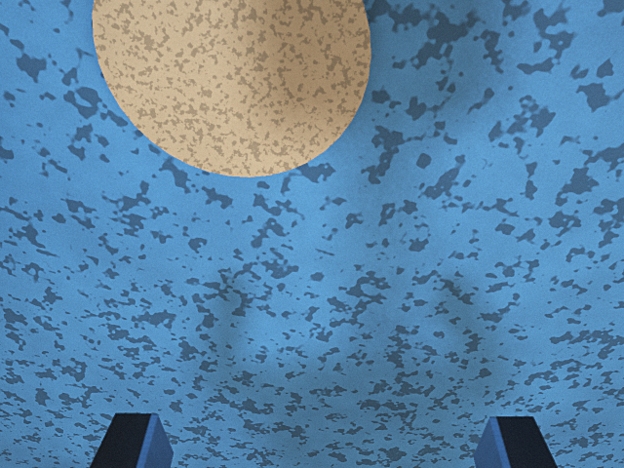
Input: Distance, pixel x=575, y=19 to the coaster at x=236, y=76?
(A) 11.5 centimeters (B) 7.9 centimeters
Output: A
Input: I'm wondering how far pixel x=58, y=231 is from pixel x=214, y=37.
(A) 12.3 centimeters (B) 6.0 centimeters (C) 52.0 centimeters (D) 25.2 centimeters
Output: A
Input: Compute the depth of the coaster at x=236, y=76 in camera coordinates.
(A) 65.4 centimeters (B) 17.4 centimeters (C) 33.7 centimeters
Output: B
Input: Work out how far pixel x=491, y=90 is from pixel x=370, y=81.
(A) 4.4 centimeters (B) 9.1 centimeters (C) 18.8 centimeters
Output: A
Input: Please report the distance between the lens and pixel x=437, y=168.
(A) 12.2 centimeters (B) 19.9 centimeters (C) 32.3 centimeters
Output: B
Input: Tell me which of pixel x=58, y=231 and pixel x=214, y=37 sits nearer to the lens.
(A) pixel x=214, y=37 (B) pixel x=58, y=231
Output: A
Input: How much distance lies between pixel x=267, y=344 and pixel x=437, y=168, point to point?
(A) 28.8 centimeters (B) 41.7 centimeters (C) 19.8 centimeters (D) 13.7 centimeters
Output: D
